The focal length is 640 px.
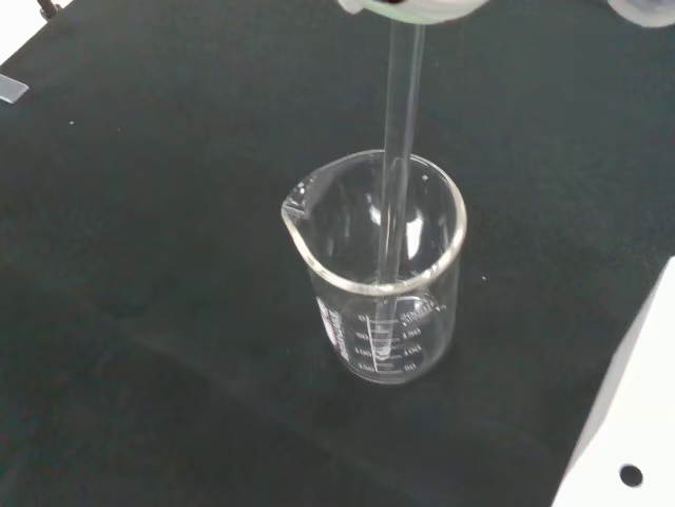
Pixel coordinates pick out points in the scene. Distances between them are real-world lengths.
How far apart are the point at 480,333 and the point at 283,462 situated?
115mm

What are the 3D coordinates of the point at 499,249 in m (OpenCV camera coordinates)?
(0.086, -0.002, 0.352)

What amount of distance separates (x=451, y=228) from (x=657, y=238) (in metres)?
0.156

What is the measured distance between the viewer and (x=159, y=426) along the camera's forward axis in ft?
1.040

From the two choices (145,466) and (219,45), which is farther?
(219,45)

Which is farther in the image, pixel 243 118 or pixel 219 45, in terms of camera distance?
pixel 219 45

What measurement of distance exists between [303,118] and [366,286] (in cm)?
21.5

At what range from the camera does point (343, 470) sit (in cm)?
29.6

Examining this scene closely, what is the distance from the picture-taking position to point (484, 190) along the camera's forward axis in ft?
1.229

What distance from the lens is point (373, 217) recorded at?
29.4 cm

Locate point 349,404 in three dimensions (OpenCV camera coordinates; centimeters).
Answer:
(0.4, 7.3, 31.3)

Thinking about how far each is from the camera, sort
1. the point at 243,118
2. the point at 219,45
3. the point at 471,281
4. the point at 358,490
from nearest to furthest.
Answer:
1. the point at 358,490
2. the point at 471,281
3. the point at 243,118
4. the point at 219,45

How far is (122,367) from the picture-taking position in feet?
1.106

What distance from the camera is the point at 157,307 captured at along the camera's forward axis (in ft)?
1.164

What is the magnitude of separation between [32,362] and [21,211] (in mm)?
109

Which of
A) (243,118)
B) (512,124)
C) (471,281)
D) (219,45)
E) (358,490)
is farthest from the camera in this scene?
(219,45)

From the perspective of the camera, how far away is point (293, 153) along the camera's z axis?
407mm

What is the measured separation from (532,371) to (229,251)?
0.579 ft

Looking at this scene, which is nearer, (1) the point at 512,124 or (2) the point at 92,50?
(1) the point at 512,124

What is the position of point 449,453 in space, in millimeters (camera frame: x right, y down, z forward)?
(50, 91, 295)

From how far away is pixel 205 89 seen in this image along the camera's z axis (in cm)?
44.9

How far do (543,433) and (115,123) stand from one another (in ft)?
1.088

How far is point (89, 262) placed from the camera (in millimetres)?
377
